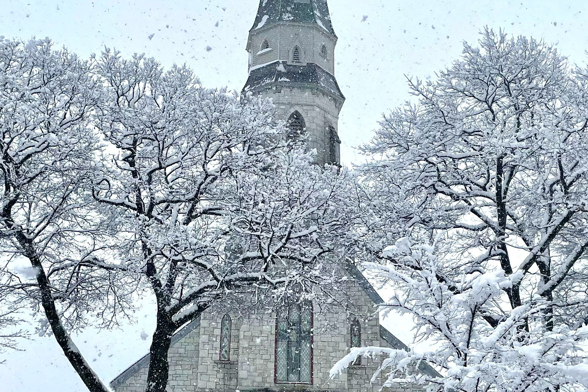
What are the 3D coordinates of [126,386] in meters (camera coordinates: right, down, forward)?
(-6.91, 7.85, 29.82)

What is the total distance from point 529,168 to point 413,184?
323 centimetres

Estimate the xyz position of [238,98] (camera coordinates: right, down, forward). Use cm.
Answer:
(-167, -292, 2183)

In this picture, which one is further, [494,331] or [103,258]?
[103,258]

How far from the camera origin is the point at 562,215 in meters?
19.3

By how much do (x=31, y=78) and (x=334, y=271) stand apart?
397 inches

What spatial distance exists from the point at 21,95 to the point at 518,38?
45.3ft

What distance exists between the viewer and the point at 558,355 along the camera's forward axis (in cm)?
1393

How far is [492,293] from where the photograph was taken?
13253 millimetres

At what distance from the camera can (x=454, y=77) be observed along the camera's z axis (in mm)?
21585

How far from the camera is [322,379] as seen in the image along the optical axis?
28824 mm

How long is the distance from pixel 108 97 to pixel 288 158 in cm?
536

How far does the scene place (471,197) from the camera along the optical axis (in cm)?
2175

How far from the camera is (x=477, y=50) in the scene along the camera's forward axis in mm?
21180

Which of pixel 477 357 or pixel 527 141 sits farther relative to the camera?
pixel 527 141

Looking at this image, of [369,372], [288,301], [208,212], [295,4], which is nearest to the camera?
[208,212]

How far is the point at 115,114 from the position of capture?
1965 cm

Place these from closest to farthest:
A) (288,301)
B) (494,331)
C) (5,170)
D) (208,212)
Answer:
(494,331) < (5,170) < (208,212) < (288,301)

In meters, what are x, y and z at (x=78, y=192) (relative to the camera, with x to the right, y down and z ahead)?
(-5.85, -0.10, 19.72)

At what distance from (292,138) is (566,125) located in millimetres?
14862

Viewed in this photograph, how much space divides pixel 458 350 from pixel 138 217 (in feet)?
31.6

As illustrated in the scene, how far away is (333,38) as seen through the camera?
3666cm
